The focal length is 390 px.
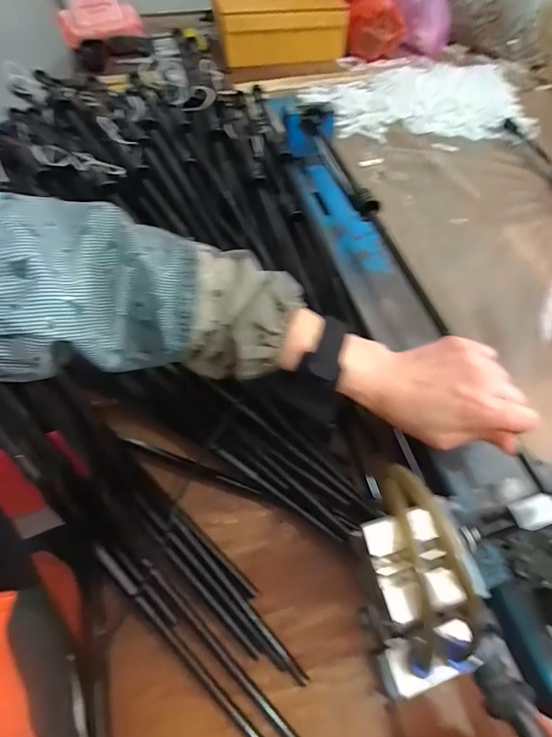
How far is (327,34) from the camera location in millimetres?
842

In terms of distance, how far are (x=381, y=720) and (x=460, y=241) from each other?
1.957ft

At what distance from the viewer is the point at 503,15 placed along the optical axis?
82.4 centimetres

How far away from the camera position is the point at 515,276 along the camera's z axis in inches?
22.23

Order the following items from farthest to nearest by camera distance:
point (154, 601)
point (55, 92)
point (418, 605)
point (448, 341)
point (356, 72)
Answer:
point (356, 72) → point (55, 92) → point (154, 601) → point (448, 341) → point (418, 605)

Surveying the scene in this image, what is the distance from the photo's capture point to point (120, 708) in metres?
0.323

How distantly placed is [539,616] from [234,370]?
0.908 ft

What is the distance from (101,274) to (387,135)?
0.707 metres

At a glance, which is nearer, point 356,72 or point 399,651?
point 399,651

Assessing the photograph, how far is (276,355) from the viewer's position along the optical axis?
0.941 feet

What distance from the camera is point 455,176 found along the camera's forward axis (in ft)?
2.119

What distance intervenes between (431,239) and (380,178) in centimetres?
16.5

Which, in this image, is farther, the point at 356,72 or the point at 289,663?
the point at 356,72

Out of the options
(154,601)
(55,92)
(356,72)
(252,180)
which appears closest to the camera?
(154,601)

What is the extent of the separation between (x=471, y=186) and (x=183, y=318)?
1.938 ft

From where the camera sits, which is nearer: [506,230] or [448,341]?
[448,341]

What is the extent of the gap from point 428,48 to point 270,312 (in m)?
0.978

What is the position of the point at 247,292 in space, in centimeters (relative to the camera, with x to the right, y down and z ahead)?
(-1.8, -5.3, 27.4)

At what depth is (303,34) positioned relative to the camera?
0.836 meters

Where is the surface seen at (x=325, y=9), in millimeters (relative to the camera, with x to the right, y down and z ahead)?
(111, -787, 816)

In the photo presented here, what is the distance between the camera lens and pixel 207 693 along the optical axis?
1.062 feet

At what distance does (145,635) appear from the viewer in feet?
1.122

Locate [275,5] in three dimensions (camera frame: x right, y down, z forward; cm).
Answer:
(0.3, -76.6, 79.7)
